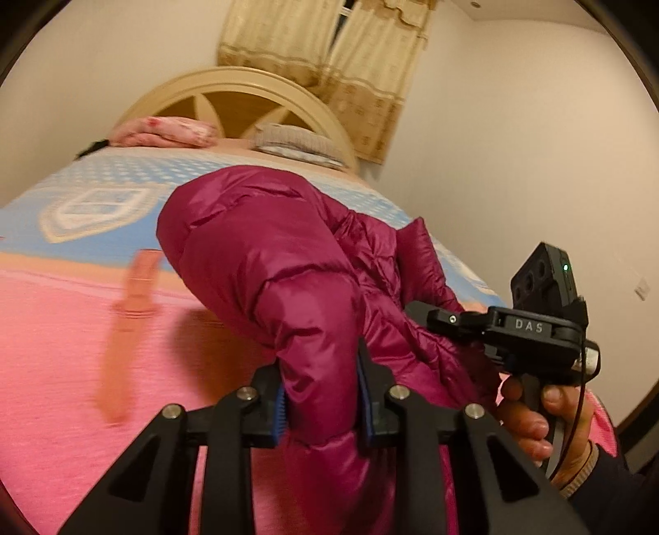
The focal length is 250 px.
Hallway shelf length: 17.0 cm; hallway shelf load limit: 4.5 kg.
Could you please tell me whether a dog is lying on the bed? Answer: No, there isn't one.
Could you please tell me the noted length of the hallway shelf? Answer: The hallway shelf is noted as 17.0 cm long.
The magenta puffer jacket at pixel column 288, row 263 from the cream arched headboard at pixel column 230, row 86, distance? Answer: I'd say 1.799 m.
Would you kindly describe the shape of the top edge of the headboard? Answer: The top edge of the headboard is a rounded arch.
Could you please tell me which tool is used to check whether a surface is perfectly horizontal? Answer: A spirit level.
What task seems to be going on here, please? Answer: Someone seems to be handling a puffy garment over a bed using hand-held grippers.
